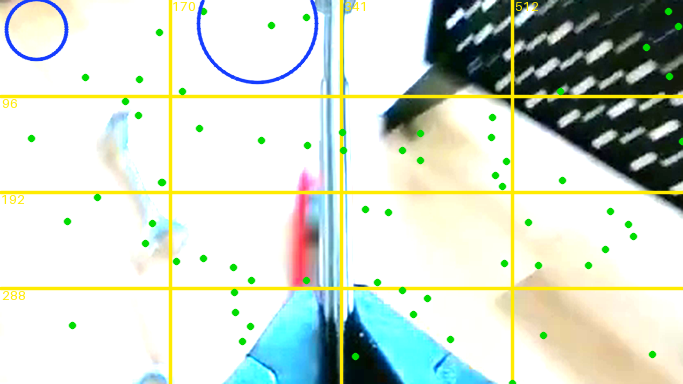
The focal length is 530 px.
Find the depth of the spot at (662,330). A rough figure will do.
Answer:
30 centimetres
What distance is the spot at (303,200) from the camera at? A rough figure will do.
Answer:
33 centimetres
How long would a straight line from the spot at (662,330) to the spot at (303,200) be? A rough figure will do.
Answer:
21 centimetres
